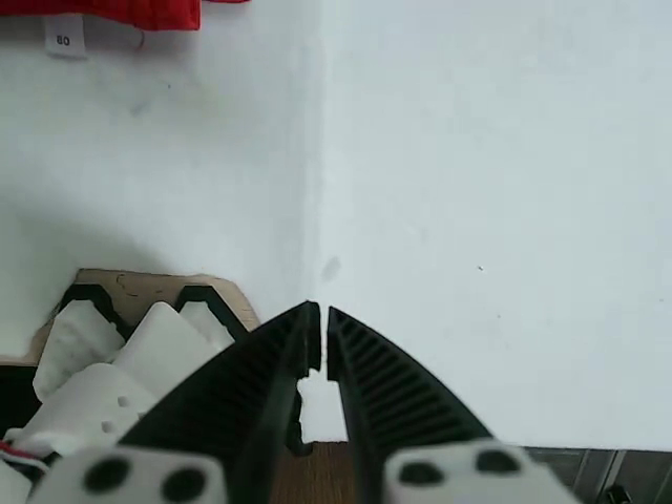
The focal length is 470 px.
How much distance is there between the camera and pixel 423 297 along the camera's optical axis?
0.22 metres

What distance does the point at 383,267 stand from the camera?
21.8cm

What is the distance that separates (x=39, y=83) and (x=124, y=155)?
0.133 ft

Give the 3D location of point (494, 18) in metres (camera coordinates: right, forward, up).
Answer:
(0.054, 0.173, 0.085)

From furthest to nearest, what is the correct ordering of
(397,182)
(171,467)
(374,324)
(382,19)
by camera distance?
(374,324), (397,182), (382,19), (171,467)

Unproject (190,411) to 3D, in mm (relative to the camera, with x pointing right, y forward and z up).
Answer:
(-30, 91, -30)

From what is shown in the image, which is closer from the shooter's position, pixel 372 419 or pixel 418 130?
pixel 372 419

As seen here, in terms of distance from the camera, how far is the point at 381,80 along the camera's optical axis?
0.602 feet

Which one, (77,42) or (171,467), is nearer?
(171,467)

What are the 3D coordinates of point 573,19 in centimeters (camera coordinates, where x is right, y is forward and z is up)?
(8.3, 17.3, 8.5)

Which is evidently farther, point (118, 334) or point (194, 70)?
point (118, 334)

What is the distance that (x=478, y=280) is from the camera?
0.22 meters

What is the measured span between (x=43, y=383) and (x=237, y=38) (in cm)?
18.7

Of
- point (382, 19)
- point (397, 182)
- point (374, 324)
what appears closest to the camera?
point (382, 19)

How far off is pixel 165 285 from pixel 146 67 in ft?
0.32

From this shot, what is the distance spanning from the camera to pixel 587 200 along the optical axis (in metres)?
0.20

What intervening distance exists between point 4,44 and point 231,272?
12.5cm

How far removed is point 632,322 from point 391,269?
0.393ft

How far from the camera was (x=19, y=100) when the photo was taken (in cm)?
19.0

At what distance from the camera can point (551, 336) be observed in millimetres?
232

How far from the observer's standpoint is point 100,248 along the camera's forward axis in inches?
8.55

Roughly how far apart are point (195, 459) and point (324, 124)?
143 mm

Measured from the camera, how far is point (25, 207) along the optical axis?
8.25 inches
